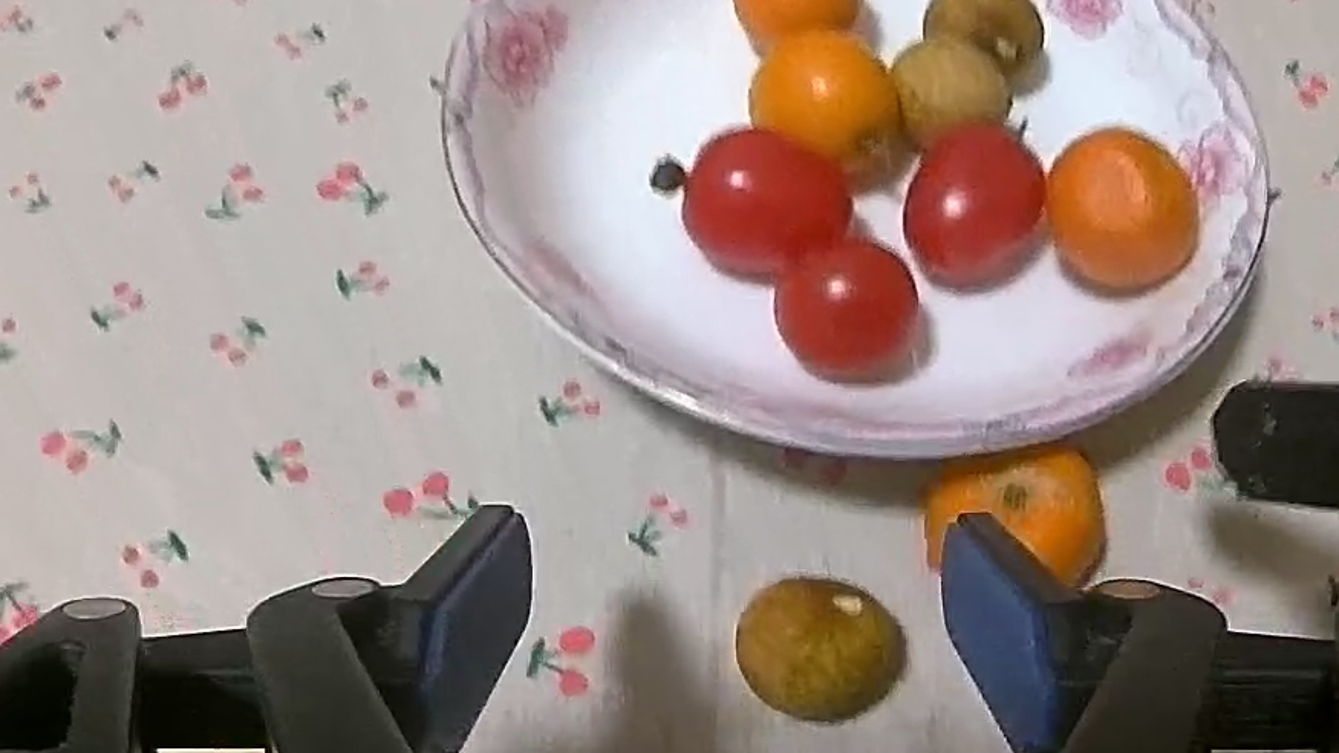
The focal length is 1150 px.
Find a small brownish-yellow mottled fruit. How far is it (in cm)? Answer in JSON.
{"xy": [819, 646], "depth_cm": 18.5}
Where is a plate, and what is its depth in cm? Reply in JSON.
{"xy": [606, 52], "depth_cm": 28.0}
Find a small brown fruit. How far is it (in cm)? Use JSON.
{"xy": [980, 11], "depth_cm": 27.0}
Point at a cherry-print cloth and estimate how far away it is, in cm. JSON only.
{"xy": [147, 308], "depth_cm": 23.8}
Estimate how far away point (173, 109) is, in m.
0.277
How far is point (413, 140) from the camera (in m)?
0.276
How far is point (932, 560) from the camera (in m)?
0.211
